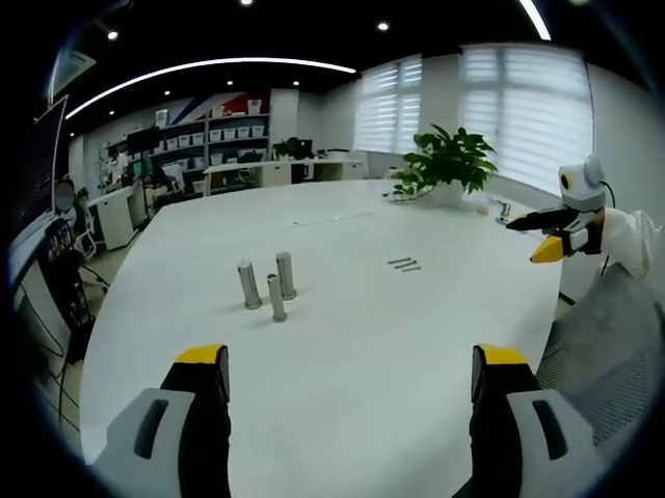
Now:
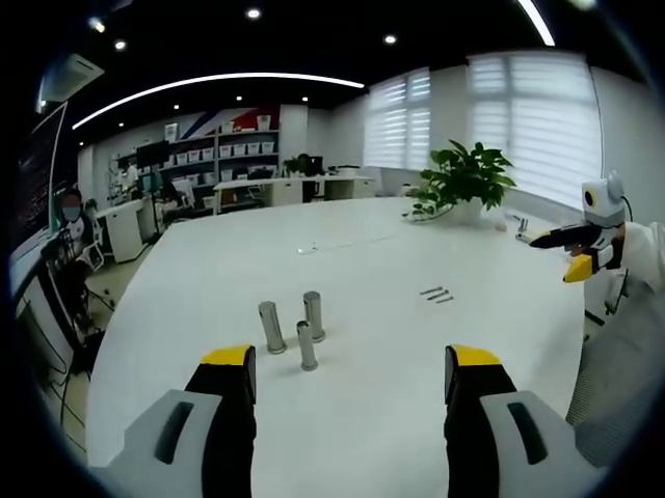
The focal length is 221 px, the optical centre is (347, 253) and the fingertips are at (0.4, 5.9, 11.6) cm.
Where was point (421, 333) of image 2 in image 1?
[386, 297]
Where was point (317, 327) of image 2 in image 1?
[289, 286]
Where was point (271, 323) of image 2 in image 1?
[248, 280]
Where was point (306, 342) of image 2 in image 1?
[275, 295]
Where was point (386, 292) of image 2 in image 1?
[357, 260]
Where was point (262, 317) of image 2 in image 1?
[240, 275]
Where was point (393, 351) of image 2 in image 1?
[357, 309]
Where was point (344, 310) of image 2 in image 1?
[316, 275]
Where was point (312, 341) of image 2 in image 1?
[281, 296]
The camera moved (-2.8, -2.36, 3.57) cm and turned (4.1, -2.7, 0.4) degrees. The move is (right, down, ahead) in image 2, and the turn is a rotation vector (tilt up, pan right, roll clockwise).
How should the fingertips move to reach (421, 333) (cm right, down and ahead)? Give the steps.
Match in image 1: (386, 297)
Lens distortion: too large to triangulate
Depth ≈ 27.1 cm
Right of the camera ≈ 9.9 cm
Down from the camera ≈ 10.8 cm
Offset = (right, down, depth) - fingertips = (9.9, 10.8, 27.1) - (0.4, 5.9, 11.6) = (9.5, 4.9, 15.5) cm
If I closed now, would that point be between the fingertips? no
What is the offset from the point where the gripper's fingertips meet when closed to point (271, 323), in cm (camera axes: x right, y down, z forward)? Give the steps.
Match in image 1: (248, 280)
Lens distortion: too large to triangulate
Depth ≈ 22.0 cm
Right of the camera ≈ -8.1 cm
Down from the camera ≈ 7.5 cm
Offset = (right, down, depth) - fingertips = (-8.1, 7.5, 22.0) - (0.4, 5.9, 11.6) = (-8.5, 1.6, 10.4) cm
If I closed now, would that point be between the fingertips? no
